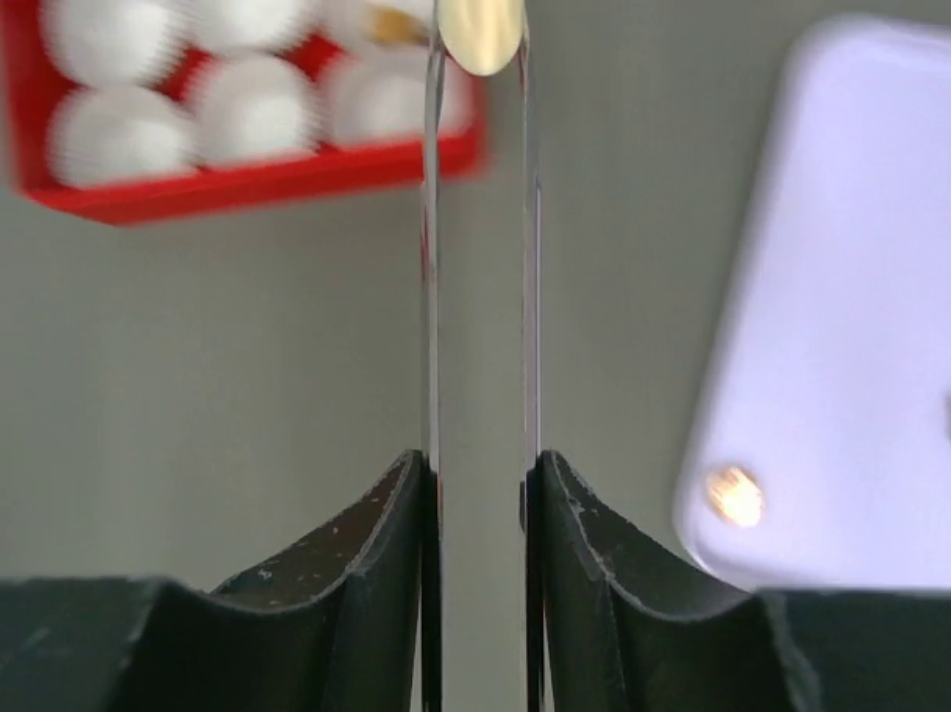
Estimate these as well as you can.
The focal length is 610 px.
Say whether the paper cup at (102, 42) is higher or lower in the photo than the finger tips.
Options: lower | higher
higher
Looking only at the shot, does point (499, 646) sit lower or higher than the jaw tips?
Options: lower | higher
lower
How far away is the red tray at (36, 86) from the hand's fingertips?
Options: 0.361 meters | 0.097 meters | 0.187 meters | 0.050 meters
0.361 meters
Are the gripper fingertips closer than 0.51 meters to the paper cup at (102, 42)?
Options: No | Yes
Yes
